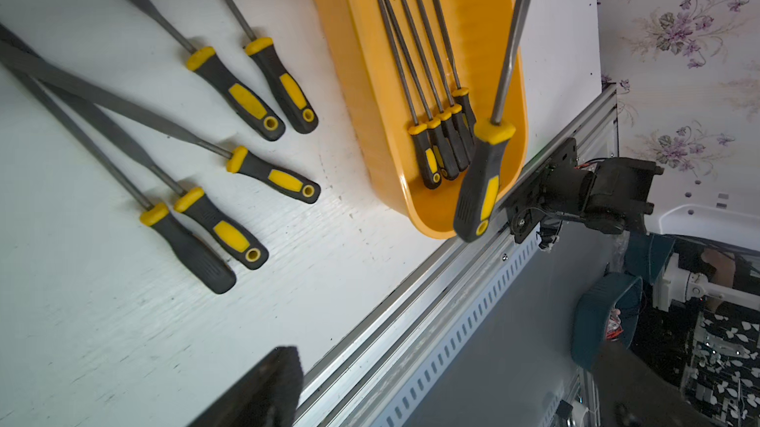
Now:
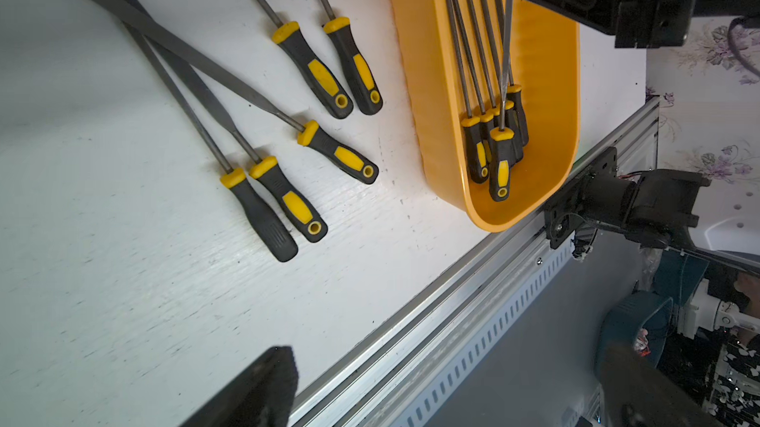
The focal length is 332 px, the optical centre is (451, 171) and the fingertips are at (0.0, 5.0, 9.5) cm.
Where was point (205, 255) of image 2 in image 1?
[133, 296]
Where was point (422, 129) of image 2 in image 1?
[364, 142]
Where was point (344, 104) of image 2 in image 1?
[274, 126]
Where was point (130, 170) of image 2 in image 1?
[31, 219]
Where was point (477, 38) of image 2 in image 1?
[418, 44]
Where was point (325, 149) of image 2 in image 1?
[258, 174]
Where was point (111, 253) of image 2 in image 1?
[19, 308]
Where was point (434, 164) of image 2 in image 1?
[379, 176]
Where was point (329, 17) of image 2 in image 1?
[250, 38]
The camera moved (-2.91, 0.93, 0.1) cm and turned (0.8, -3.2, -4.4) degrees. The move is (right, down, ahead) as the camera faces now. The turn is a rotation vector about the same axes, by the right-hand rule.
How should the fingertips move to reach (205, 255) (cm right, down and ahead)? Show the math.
Match in image 1: (133, 296)
Lens distortion: small
Without the rotation = (133, 296) rotated by (-0.8, 3.2, 4.4) degrees = (157, 272)
Disparity in x = 157 - 205 = -48 px
Pixels from centre = 157 - 451 = -294 px
Depth = (focal length · move right - pixels from centre · move ahead) / disparity = (332 · (-2.91) - (-294) · 0.1) / (-48) = (-966.12 - (-29.4)) / (-48) = -936.72 / (-48) = 19.5 cm
Right of the camera ≈ -14.4 cm
Down from the camera ≈ 4.6 cm
From the fingertips = (right, down, depth) - fingertips = (-14.4, 4.6, 19.5) - (0.0, 5.0, 9.5) = (-14.4, -0.4, 10.0) cm
Between the fingers? no
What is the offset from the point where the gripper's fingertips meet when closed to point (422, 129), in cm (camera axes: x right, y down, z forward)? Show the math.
Match in image 1: (364, 142)
Lens distortion: small
Without the rotation = (364, 142) rotated by (-0.8, 3.2, 4.4) degrees = (386, 141)
Disparity in x = 386 - 422 = -36 px
Pixels from centre = 386 - 451 = -65 px
Depth = (focal length · move right - pixels from centre · move ahead) / disparity = (332 · (-2.91) - (-65) · 0.1) / (-36) = (-966.12 - (-6.5)) / (-36) = -959.62 / (-36) = 26.7 cm
Right of the camera ≈ -2.3 cm
Down from the camera ≈ -3.2 cm
From the fingertips = (right, down, depth) - fingertips = (-2.3, -3.2, 26.7) - (0.0, 5.0, 9.5) = (-2.3, -8.2, 17.2) cm
Between the fingers? no
